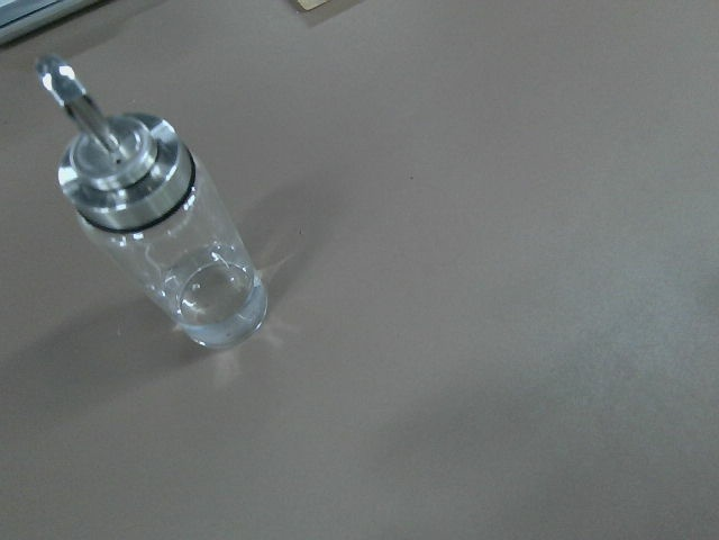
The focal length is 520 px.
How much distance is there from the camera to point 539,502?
30.0 cm

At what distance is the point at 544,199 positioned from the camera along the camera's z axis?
384 millimetres

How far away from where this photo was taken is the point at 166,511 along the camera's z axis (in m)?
0.306

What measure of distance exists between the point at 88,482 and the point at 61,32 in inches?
15.84

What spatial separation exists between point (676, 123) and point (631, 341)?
0.191 metres

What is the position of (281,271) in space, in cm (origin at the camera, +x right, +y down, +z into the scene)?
(-5.6, 0.2, 36.8)

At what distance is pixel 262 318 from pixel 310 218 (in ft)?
0.275

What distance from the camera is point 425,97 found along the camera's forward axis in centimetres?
42.9

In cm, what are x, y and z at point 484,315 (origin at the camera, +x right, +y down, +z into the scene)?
(8.3, 3.2, 34.8)

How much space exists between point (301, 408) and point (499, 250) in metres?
0.174

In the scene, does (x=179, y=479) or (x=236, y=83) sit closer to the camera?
(x=179, y=479)

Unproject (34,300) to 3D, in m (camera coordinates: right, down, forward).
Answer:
(-0.231, 0.023, 0.367)

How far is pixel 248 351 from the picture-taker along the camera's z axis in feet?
1.132

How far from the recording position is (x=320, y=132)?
419mm

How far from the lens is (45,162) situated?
16.46 inches

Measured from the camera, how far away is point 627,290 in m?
0.351

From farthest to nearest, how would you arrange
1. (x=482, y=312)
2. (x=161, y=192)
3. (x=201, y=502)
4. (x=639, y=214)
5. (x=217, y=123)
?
(x=217, y=123)
(x=639, y=214)
(x=482, y=312)
(x=201, y=502)
(x=161, y=192)

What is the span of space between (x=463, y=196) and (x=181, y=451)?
260 millimetres

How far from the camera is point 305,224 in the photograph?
0.384 meters

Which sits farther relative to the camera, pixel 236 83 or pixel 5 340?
pixel 236 83

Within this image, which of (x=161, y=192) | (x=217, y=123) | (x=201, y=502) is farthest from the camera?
(x=217, y=123)

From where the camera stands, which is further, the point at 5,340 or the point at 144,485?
the point at 5,340

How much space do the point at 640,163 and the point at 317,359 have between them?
0.284 meters
